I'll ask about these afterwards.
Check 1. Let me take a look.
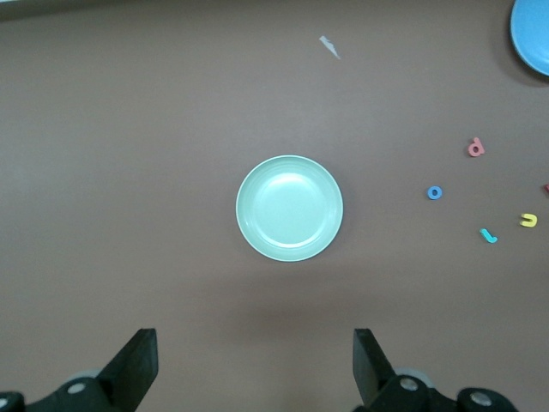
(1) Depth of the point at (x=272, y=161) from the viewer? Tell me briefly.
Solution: I'd say 61.5 centimetres.
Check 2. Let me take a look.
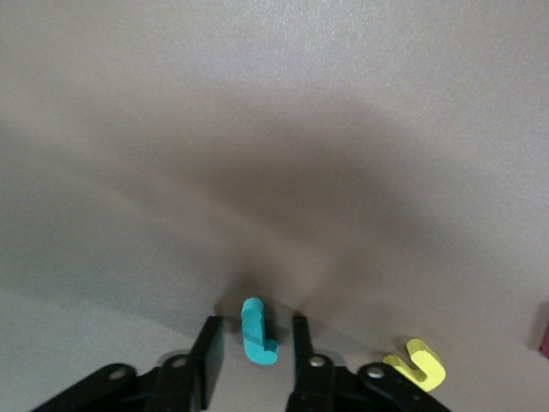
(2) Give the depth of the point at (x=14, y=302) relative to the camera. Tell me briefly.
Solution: It's about 16.1 centimetres away.
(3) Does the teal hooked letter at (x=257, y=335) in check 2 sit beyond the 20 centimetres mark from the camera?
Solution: no
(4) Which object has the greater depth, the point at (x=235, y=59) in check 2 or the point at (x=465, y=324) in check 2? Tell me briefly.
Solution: The point at (x=465, y=324) in check 2 is deeper.
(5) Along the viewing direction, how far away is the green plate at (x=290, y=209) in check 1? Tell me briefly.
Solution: 63.3 centimetres, roughly.
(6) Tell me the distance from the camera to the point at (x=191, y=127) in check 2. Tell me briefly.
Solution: That's 12.6 centimetres.
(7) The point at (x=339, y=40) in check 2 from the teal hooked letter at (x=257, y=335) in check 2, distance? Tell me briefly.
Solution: roughly 12.5 centimetres
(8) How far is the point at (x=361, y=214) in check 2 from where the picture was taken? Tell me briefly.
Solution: Its depth is about 13.5 centimetres.
